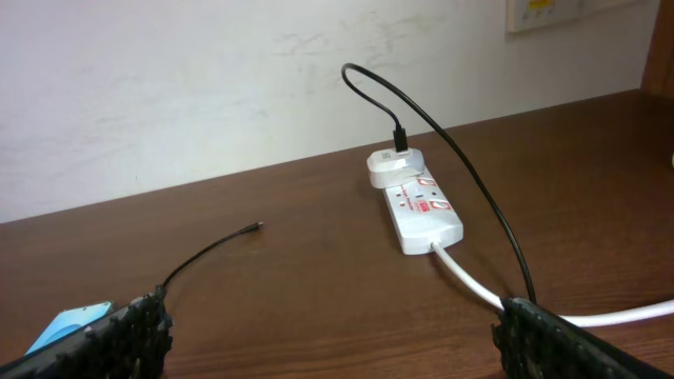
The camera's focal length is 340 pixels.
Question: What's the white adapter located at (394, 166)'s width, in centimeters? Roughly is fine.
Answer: 5 centimeters.

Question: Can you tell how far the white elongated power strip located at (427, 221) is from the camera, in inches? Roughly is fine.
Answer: 14 inches.

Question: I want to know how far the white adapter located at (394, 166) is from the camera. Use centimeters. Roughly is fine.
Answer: 42 centimeters.

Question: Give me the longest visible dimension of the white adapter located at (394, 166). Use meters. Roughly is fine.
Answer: 0.07 meters.

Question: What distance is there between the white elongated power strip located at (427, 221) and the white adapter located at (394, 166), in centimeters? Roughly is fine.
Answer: 9 centimeters.

